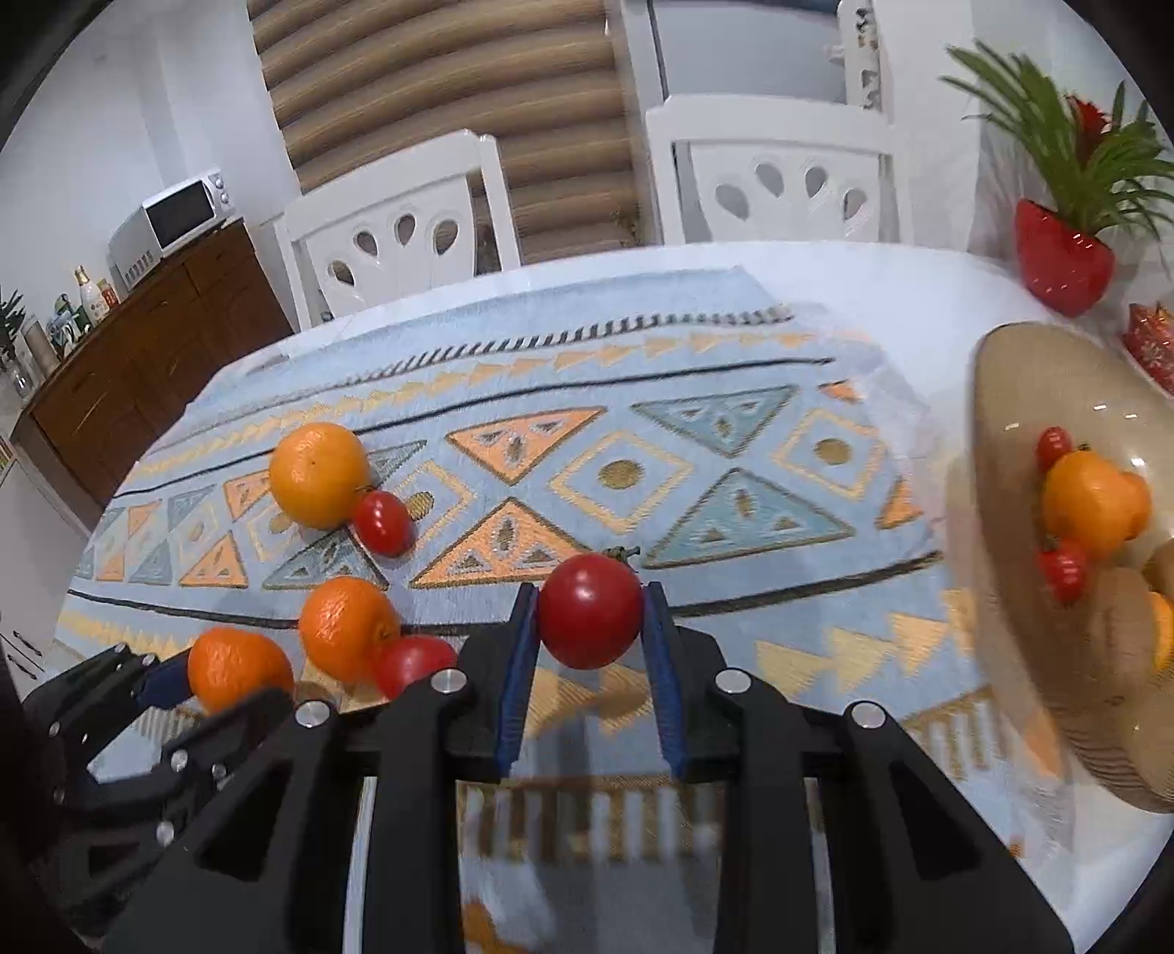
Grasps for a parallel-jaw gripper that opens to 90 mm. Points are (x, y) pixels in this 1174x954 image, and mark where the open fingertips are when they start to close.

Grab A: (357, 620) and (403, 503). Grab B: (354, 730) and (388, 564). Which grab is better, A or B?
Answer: B

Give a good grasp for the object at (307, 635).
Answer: [[369, 720], [409, 579]]

